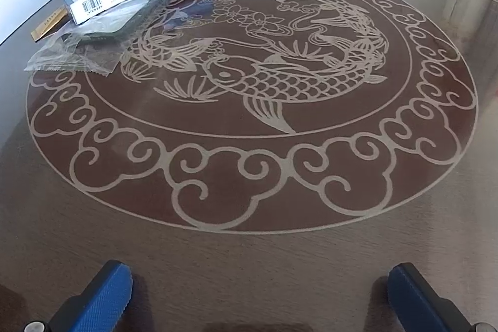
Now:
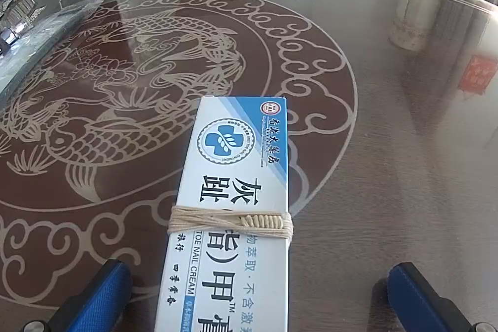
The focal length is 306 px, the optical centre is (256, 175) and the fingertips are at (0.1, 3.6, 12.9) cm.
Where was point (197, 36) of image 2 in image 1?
[335, 7]
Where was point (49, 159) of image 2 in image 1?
[217, 89]
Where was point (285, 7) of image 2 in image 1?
out of view
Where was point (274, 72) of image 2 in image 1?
[413, 52]
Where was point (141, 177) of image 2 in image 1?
[331, 118]
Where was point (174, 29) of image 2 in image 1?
out of view
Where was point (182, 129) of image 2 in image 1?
[356, 84]
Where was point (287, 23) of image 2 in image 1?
[406, 12]
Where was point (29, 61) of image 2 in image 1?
out of view
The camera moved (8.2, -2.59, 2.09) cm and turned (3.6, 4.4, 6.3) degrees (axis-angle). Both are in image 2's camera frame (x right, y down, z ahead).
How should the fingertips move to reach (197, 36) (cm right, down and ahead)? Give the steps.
Same point in image 1: (335, 7)
Lens distortion: too large to triangulate
Estimated depth ≈ 22.4 cm
Right of the camera ≈ -4.7 cm
Down from the camera ≈ -11.2 cm
From the fingertips = (right, down, depth) - fingertips = (-4.7, -11.2, 22.4) - (0.1, 3.6, 12.9) = (-4.8, -14.8, 9.5) cm
Would the fingertips close on that exact spot? no
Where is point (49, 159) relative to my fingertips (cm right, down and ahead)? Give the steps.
Same point in image 1: (217, 89)
Lens distortion: too large to triangulate
Estimated depth ≈ 15.1 cm
Right of the camera ≈ -12.3 cm
Down from the camera ≈ -1.0 cm
From the fingertips = (right, down, depth) - fingertips = (-12.3, -1.0, 15.1) - (0.1, 3.6, 12.9) = (-12.4, -4.6, 2.2) cm
Would the fingertips close on that exact spot? no
